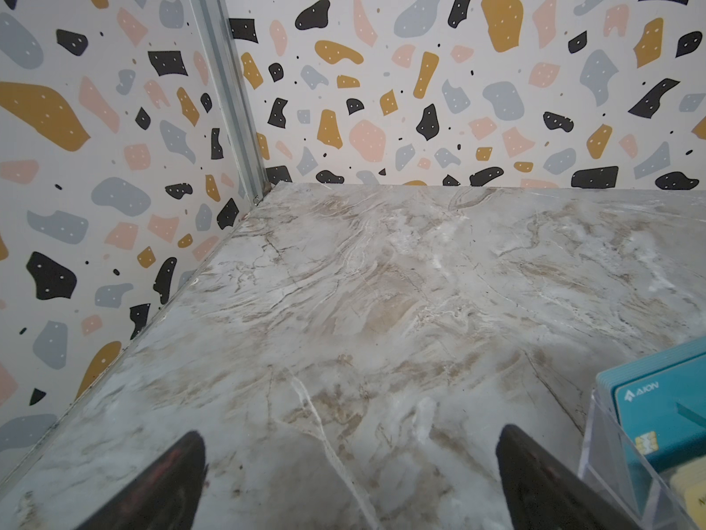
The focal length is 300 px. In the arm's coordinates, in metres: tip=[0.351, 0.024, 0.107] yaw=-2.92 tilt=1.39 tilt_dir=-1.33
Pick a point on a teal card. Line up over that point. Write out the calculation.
Teal card: pixel (693, 409)
Where the gripper would land: below the picture
Gap right in the picture ~ 0.153 m
Gap up in the picture ~ 0.028 m
Picture right, in the arm's axes = (cos(yaw), sin(yaw)) = (cos(-2.92), sin(-2.92)) = (-0.976, -0.220)
Picture up, in the arm's axes = (-sin(yaw), cos(yaw)) = (0.220, -0.976)
Move = gap right * picture right + gap up * picture up = 0.153 * (-0.976, -0.220) + 0.028 * (0.220, -0.976) = (-0.143, -0.061) m
New position = tip + move = (0.351, 0.024) + (-0.143, -0.061) = (0.208, -0.037) m
Distance to move = sqrt((-0.143)**2 + (-0.061)**2) = 0.155 m
Lined up before the move (within 0.02 m)? 0.155 >= 0.02, so no
